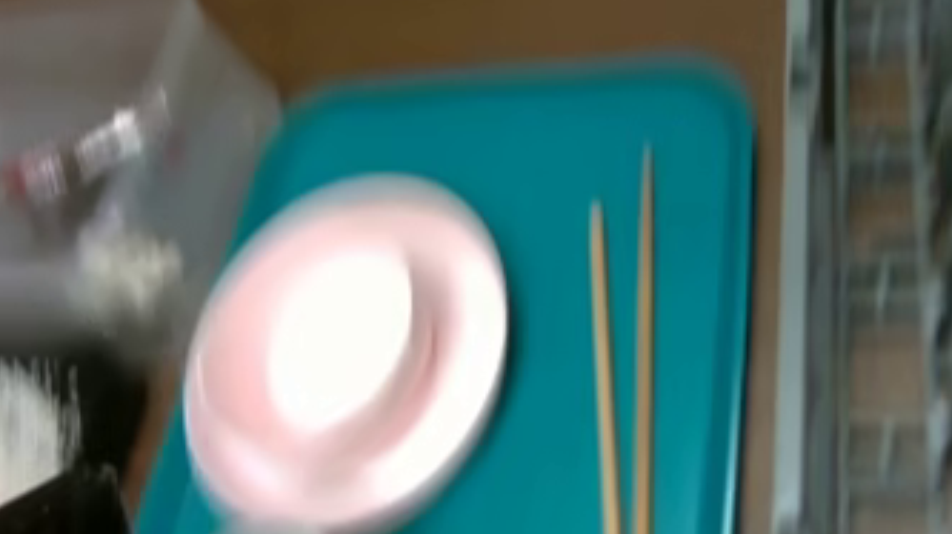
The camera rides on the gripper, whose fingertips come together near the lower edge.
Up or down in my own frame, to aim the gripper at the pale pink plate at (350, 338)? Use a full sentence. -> To aim directly at the pale pink plate at (350, 338), the end effector must shift, in its own frame, down.
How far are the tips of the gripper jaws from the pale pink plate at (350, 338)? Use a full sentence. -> The pale pink plate sits 40 cm from the gripper's fingertips.
